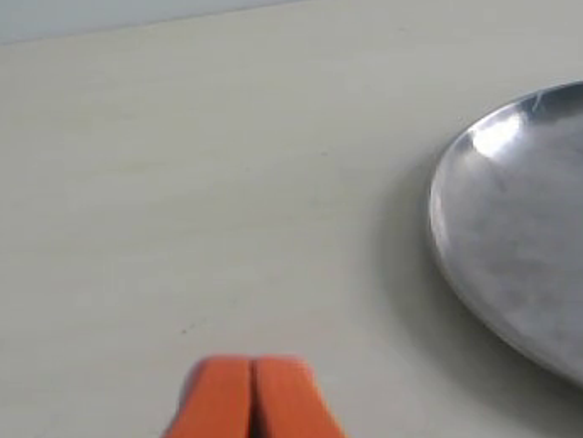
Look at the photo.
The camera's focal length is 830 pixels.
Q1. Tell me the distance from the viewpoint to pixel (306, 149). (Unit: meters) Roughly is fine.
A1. It's roughly 0.49 m from the lens.

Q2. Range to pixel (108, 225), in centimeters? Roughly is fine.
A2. Maybe 45 cm.

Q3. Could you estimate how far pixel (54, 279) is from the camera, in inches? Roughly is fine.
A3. It's about 16 in away.

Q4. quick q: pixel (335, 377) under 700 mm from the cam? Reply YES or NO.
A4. YES

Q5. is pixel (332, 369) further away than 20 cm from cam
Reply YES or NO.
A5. YES

